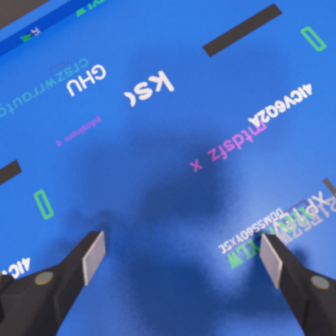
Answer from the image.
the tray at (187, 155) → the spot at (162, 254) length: 5.0cm
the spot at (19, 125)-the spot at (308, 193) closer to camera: the spot at (308, 193)
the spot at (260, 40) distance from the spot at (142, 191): 10.4cm
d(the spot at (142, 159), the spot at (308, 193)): 8.3cm
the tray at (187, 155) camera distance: 12.0cm
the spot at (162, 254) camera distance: 11.3cm
